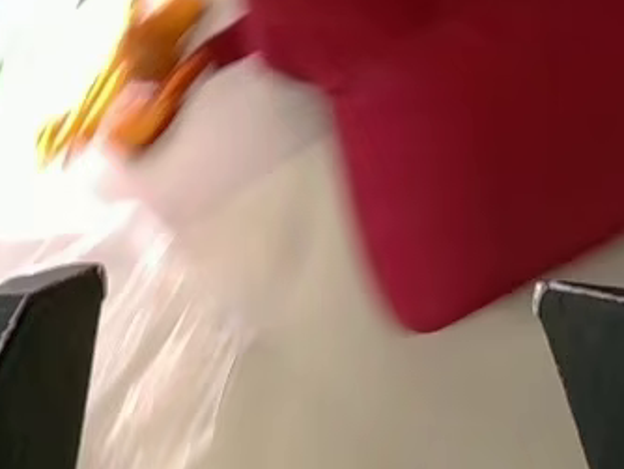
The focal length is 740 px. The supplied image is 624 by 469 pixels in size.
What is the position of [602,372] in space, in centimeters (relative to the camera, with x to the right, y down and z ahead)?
(3.5, 1.7, 9.0)

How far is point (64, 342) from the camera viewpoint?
0.082 m

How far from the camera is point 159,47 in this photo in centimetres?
41.8

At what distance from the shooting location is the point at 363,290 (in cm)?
20.3

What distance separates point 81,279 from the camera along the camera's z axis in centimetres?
9.0

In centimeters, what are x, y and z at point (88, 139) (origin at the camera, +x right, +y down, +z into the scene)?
(-13.9, -5.9, 45.2)

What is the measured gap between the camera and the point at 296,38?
10.43 inches

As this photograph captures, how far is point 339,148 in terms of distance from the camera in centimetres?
23.5

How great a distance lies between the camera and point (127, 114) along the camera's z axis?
411mm

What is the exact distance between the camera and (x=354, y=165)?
0.223 m

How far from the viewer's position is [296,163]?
0.262m

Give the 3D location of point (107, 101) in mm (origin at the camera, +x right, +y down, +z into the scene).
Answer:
(-124, -80, 442)
